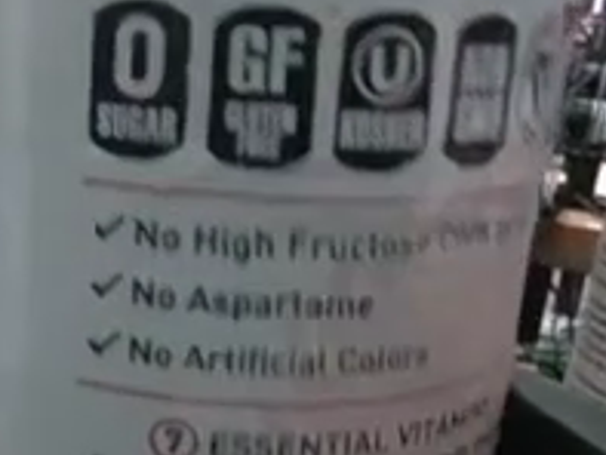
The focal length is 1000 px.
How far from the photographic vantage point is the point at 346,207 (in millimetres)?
76

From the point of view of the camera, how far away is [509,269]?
0.090 m

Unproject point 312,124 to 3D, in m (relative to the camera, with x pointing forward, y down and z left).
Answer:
(0.074, -0.007, 0.000)

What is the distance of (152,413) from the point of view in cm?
7.8

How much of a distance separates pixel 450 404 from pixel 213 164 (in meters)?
0.031

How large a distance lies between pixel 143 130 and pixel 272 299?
16 millimetres

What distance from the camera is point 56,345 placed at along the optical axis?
0.254 feet

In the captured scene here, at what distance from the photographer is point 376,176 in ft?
0.251

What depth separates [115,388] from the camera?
0.254 feet

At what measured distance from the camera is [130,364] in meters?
0.077

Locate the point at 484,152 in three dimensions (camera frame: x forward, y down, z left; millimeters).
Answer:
(82, -6, -14)

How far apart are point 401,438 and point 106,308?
2.7 cm

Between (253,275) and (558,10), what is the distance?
0.112 ft

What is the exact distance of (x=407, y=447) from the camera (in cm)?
8.5

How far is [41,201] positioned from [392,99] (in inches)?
1.08

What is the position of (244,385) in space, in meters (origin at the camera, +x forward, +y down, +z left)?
(0.078, 0.012, 0.005)

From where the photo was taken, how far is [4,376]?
0.080 meters
